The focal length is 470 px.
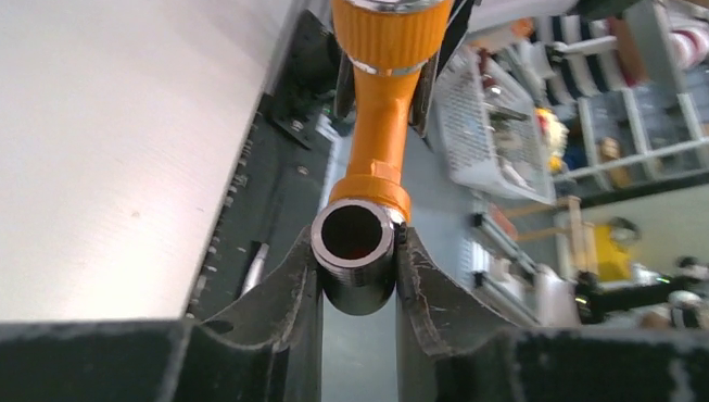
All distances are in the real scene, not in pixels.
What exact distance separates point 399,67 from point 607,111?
15.183 feet

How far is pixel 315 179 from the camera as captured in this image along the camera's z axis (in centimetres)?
56.6

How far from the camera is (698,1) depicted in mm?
836

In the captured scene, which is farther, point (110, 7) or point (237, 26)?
point (237, 26)

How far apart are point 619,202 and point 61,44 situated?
4533mm

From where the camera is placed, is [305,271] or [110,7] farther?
[110,7]

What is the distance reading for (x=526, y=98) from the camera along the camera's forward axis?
1.032m

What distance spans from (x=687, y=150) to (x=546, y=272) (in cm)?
352.6

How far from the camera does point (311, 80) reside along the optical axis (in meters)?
0.563

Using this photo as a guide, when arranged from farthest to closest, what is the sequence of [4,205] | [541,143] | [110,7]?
[541,143]
[110,7]
[4,205]

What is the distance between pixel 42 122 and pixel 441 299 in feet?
1.204

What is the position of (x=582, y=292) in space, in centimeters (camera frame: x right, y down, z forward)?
(49.5, 19.8, 100.4)

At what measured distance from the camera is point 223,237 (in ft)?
1.472

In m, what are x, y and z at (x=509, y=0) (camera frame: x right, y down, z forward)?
(0.164, -0.212, 0.478)

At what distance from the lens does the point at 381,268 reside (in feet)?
0.400

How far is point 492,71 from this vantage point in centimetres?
89.7

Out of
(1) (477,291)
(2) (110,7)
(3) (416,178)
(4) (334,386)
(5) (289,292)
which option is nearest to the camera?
(5) (289,292)

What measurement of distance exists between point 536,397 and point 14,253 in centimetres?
37.2

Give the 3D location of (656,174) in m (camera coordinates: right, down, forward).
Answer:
(2.558, -0.226, 3.855)

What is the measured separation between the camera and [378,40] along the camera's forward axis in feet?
0.471

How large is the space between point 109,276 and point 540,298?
89.7 cm

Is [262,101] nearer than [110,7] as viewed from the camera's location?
No

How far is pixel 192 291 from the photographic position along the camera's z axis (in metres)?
0.413
